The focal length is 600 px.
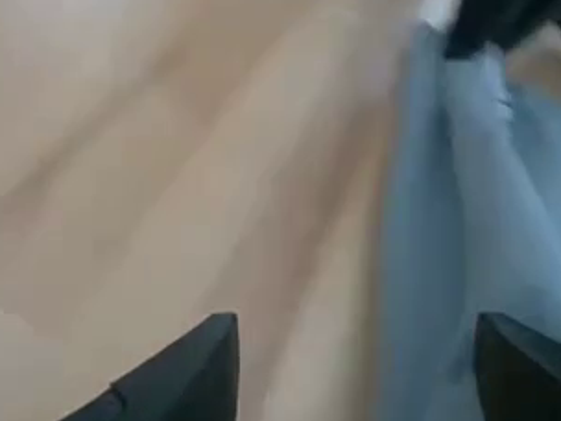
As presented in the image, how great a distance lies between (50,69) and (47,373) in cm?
8.9

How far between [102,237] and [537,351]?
97 millimetres

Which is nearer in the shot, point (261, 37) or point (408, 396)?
point (408, 396)

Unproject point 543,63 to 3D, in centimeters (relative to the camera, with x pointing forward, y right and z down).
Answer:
(29.6, 13.0, -7.3)

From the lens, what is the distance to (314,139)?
0.19 metres

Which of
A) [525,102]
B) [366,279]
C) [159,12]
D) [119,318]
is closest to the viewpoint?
[119,318]

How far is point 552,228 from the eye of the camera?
21.0 cm

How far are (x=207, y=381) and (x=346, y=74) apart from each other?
0.17 metres

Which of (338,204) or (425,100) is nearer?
(338,204)

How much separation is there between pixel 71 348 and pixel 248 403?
3.9 cm

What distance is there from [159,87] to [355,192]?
66 mm

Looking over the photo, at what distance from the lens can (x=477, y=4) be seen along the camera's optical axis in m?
0.24

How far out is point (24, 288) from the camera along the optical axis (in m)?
0.13

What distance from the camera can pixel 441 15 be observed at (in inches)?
11.40

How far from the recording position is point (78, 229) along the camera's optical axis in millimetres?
140

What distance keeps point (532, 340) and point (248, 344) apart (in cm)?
6.6

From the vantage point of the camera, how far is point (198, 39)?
20.3cm

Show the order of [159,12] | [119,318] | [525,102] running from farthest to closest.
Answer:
[525,102] → [159,12] → [119,318]

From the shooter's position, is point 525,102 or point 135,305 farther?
point 525,102

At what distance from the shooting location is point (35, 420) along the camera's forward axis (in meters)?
0.11

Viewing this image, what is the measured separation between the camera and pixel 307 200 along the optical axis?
0.576ft

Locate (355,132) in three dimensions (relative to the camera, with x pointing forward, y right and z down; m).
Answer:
(0.205, 0.025, -0.026)

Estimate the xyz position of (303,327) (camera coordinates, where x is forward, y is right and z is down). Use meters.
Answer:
(0.146, 0.006, 0.029)
